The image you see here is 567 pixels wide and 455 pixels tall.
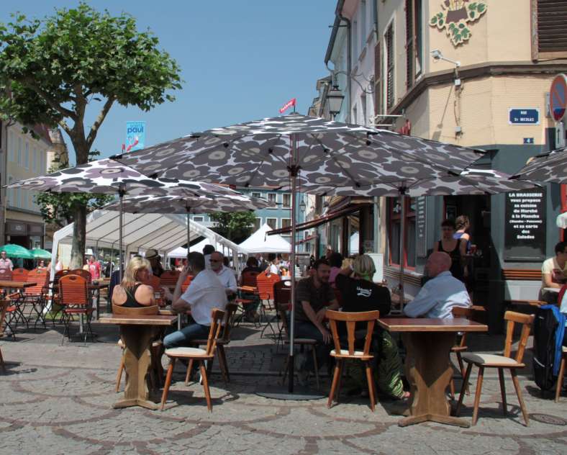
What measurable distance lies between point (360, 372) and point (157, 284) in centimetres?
545

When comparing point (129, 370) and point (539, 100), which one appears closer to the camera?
point (129, 370)

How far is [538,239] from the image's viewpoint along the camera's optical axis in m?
11.6

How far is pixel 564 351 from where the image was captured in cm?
700

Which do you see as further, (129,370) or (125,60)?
(125,60)

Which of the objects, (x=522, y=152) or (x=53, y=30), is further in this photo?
(x=53, y=30)

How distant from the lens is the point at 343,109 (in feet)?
95.9

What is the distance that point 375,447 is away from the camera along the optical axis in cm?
540

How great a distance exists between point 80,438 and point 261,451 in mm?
1497

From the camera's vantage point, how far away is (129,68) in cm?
1463

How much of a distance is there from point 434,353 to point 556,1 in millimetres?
8468

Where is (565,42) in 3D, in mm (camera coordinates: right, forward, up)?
(4933, 11914, 3236)

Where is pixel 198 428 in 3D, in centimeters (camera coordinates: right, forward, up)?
(-73, 588, -173)

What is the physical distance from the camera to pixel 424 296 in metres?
6.82

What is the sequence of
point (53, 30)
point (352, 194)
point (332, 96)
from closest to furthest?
point (352, 194) → point (53, 30) → point (332, 96)

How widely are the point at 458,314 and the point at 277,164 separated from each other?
3425 mm

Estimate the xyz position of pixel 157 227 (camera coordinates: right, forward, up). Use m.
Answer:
(-3.83, 20.78, -0.01)

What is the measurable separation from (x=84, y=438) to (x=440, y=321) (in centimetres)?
325

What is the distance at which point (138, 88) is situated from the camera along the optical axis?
14.7m

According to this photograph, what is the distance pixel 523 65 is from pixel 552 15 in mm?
1100

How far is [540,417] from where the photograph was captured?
636cm

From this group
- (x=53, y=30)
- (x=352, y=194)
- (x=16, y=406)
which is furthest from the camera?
(x=53, y=30)

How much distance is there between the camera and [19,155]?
45594 millimetres
